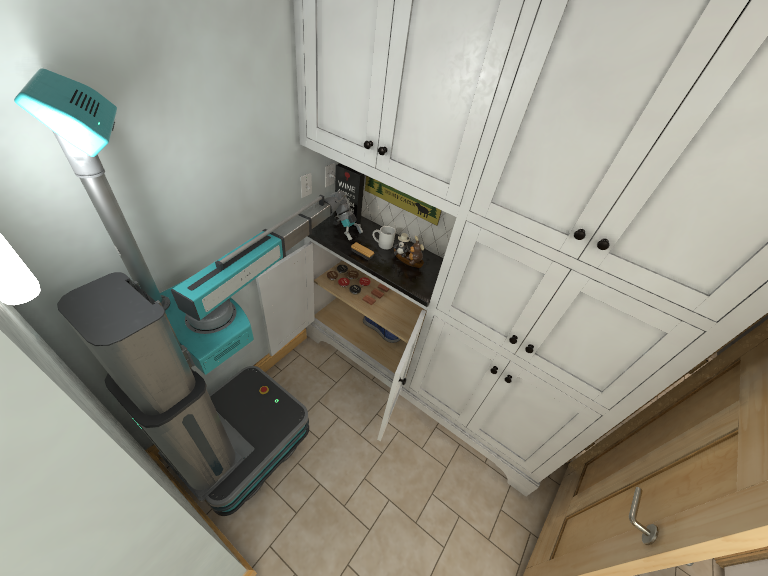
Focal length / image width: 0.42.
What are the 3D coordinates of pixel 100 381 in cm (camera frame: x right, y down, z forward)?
(-107.8, 35.5, 130.1)

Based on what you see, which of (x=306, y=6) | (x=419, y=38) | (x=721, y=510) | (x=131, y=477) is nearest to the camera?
(x=131, y=477)

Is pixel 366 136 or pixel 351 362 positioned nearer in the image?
pixel 366 136

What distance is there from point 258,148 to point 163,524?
4.061 feet

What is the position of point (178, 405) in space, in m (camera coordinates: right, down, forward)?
(-0.646, 0.369, 1.076)

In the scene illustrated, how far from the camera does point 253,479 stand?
1.599m

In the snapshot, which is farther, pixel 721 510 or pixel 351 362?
pixel 351 362

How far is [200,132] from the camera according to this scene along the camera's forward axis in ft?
3.775

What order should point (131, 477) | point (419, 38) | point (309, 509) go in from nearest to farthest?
point (131, 477) < point (419, 38) < point (309, 509)

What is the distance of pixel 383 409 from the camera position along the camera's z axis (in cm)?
212.7

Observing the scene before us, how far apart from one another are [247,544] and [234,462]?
15.48 inches

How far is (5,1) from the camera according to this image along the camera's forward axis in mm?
702

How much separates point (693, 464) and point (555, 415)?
48.4 cm

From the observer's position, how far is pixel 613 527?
1199 millimetres

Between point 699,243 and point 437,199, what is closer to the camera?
point 699,243

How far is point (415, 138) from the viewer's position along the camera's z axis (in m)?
1.190

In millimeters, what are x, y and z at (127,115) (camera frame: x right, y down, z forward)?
(-722, -486, 964)

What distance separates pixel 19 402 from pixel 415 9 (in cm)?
121.1

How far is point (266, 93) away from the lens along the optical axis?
1.278 m

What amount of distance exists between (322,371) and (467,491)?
1100 millimetres

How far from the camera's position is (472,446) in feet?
6.320

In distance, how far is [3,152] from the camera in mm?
804

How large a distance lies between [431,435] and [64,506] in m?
1.812
